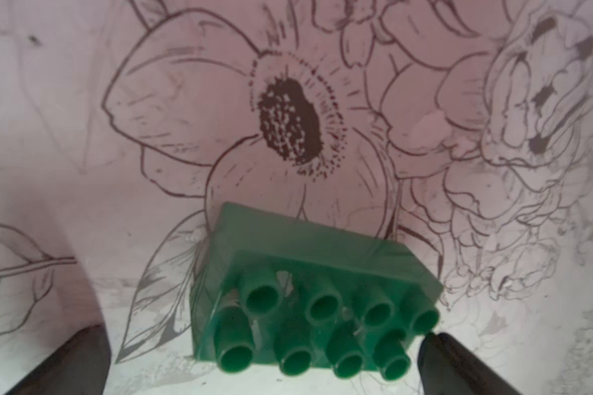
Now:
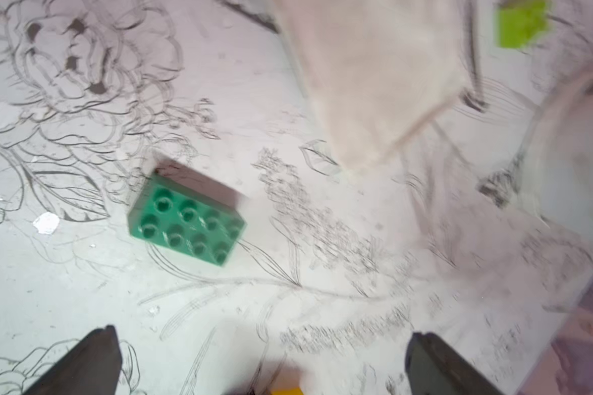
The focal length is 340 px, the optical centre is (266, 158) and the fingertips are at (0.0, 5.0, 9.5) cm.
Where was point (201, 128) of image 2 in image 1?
[579, 246]
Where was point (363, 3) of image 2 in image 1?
out of view
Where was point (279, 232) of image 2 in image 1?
out of view
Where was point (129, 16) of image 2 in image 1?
out of view
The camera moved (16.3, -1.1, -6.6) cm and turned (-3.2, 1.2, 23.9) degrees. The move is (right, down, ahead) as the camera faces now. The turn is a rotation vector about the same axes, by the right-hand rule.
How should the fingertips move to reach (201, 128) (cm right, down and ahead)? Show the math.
Match in image 1: (579, 246)
Lens distortion: small
Corrected for the turn = (579, 246) rotated by (3.2, -1.2, -23.9) degrees = (570, 96)
Shift in x = 570 - 201 = 369 px
Pixels from centre = 570 - 266 = 304 px
Depth = (focal length · move right - pixels from centre · move ahead) / shift = (340 · 16.3 - 304 · (-6.6)) / 369 = (5542 - (-2006.4)) / 369 = 7548.4 / 369 = 20.5 cm
Right of the camera = (x - centre x) · depth / focal length = (201 - 266) · 20.5 / 340 = -3.9 cm
Down from the camera = (y - centre y) · depth / focal length = (128 - 158) · 20.5 / 340 = -1.8 cm
Offset = (right, down, depth) - fingertips = (-3.9, -1.8, 20.5) - (0.0, 5.0, 9.5) = (-3.9, -6.8, 11.0) cm
Would closing now pinch that exact spot? no
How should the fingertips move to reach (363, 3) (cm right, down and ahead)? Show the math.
Match in image 1: out of view, so can't triangulate
Depth by eye ≈ 21.7 cm
Right of the camera ≈ 6.2 cm
Down from the camera ≈ -9.3 cm
Offset = (right, down, depth) - fingertips = (6.2, -9.3, 21.7) - (0.0, 5.0, 9.5) = (6.2, -14.3, 12.2) cm
Would closing now pinch that exact spot? no
